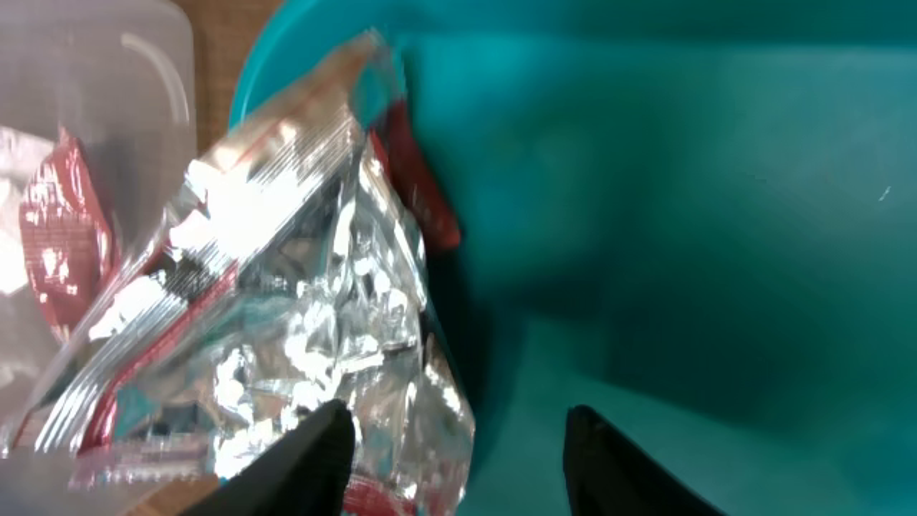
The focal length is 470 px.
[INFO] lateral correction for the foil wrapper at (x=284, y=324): left by 1.5 inches
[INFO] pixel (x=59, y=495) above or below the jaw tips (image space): below
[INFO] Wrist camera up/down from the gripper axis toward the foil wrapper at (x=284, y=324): up
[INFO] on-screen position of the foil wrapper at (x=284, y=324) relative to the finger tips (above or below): above
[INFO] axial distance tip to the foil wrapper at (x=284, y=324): 0.7 inches
